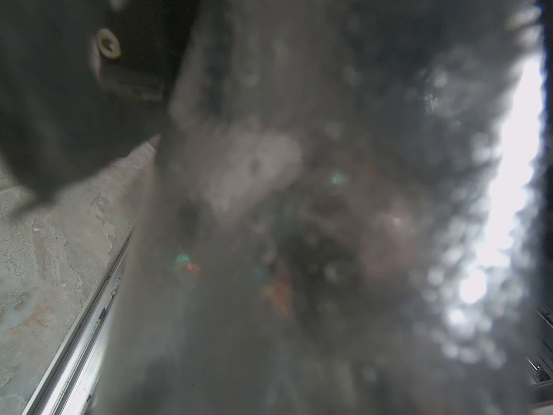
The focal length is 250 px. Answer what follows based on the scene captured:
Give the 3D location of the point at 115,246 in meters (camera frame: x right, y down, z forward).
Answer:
(-0.277, 0.063, 0.403)

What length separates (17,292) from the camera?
264 mm

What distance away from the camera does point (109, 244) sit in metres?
0.395

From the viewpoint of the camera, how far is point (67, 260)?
32.6 cm

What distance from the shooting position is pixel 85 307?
1.043 feet

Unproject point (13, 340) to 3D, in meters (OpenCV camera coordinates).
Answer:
(-0.285, 0.134, 0.240)

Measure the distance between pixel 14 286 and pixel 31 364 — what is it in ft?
0.284

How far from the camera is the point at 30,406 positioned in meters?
0.227

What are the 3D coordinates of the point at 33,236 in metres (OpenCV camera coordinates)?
(-0.326, 0.035, 0.307)

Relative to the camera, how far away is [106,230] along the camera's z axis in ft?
1.323

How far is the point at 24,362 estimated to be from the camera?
23.9cm

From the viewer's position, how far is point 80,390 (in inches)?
10.62

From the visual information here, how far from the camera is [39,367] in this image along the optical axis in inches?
9.75
